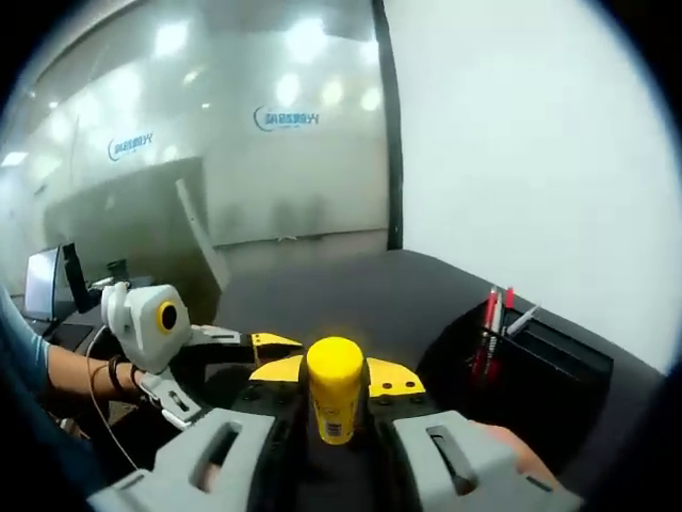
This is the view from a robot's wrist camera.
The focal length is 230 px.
[request] Can you tell how far the spot at <153, 318> is from the camera?
[A] 5.3 inches [B] 7.5 inches
[reply] A
[request] Measure how far the spot at <198, 404> and the spot at <291, 236> are from each other.
[A] 59.5 inches [B] 29.4 inches
[reply] B
[request] i need the depth for the spot at <441, 290>
[A] 20.6 inches [B] 32.5 inches
[reply] A
[request] What distance is the spot at <291, 236> from the camera at?
[A] 62.4 inches [B] 17.6 inches [C] 33.2 inches [D] 9.4 inches
[reply] C
[request] Give the depth of the spot at <195, 314> relative to the camera.
[A] 67.0 inches [B] 31.4 inches
[reply] B
